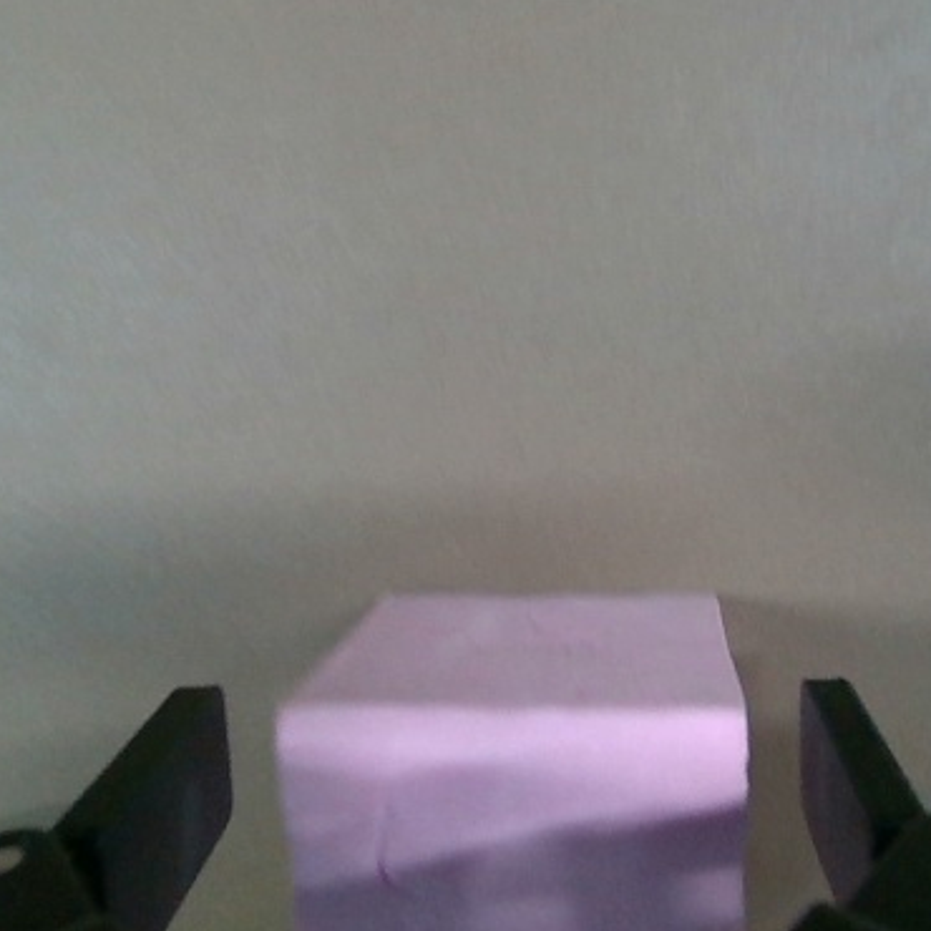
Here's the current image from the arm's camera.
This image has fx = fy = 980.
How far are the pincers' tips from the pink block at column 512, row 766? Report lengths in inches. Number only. 1.5
